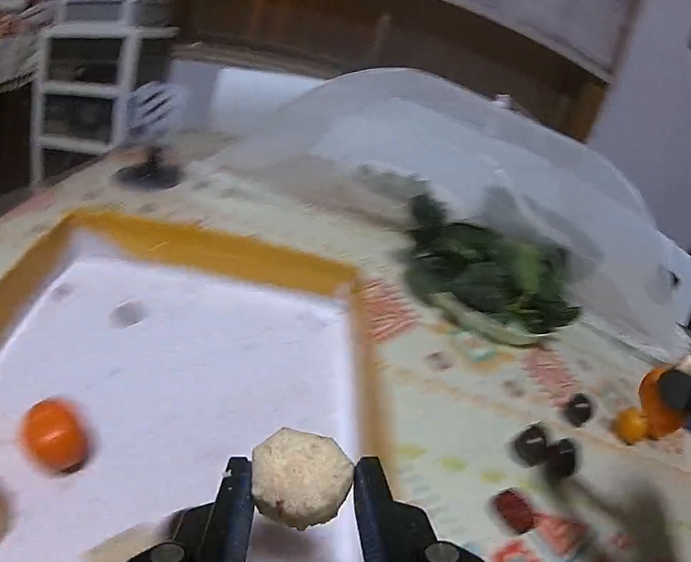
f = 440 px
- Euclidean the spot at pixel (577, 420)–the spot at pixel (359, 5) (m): 1.512
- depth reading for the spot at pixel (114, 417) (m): 0.202
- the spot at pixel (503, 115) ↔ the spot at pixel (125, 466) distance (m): 0.591
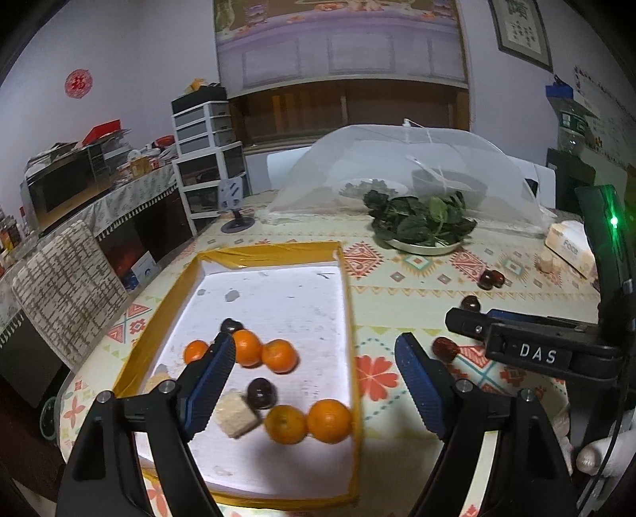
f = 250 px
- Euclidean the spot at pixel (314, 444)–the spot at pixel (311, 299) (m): 0.183
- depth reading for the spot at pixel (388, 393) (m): 0.197
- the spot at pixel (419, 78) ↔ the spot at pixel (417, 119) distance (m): 0.297
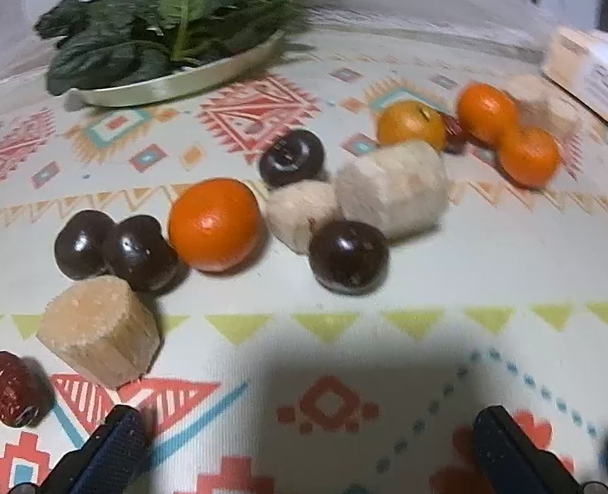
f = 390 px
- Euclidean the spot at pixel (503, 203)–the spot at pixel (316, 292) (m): 0.106
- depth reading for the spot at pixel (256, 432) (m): 0.108
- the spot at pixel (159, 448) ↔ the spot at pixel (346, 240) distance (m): 0.090
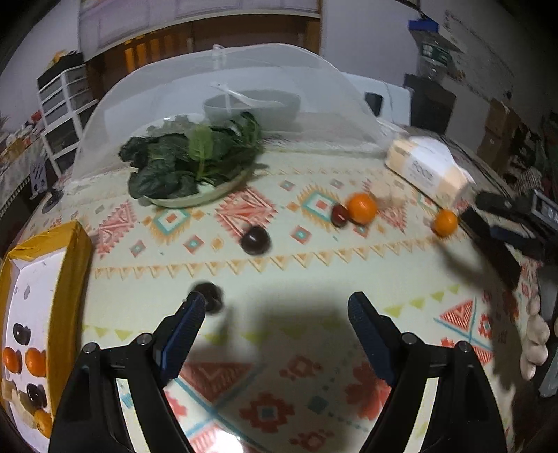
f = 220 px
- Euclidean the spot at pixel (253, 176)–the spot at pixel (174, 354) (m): 0.264
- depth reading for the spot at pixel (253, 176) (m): 0.298
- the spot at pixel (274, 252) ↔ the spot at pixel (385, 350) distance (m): 0.152
